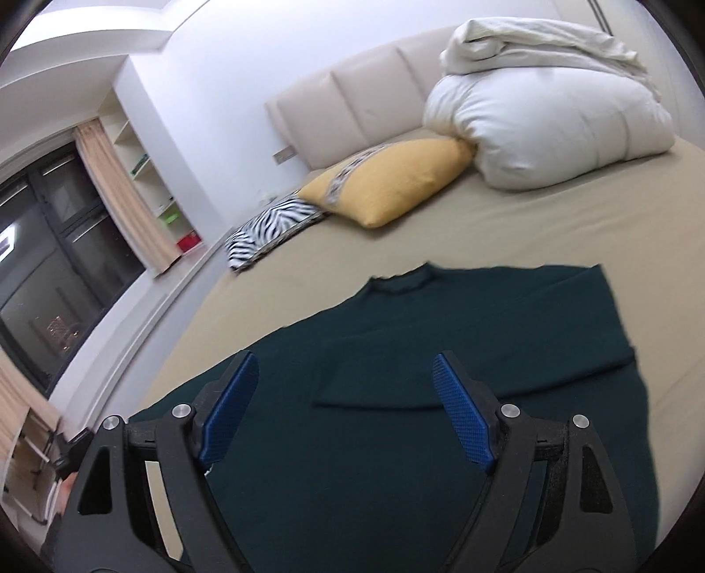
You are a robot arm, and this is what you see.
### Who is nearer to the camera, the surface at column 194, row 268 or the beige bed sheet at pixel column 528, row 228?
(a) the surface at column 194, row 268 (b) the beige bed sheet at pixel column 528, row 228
b

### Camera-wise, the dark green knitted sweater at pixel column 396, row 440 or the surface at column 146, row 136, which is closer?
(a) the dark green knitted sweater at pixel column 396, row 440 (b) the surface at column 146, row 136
a

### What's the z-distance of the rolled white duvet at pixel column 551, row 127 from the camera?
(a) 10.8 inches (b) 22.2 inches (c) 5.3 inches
a

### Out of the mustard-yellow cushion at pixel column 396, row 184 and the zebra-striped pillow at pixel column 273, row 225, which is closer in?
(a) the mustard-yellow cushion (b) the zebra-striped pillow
a

